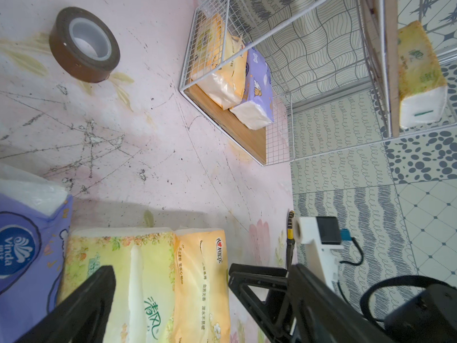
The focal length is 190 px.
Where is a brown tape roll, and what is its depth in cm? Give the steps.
Location: (82, 41)
Edge pixels: (63, 68), (102, 21)
Span in pixels = √((102 - 63)² + (68 - 21)²) = 61 px
Actual span ≈ 6.0 cm
Distance = focal length × actual span / span in pixels = 190 × 6.0 / 61 = 18.7 cm
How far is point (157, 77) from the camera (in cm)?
27.8
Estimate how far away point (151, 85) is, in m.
0.266
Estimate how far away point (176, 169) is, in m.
0.275
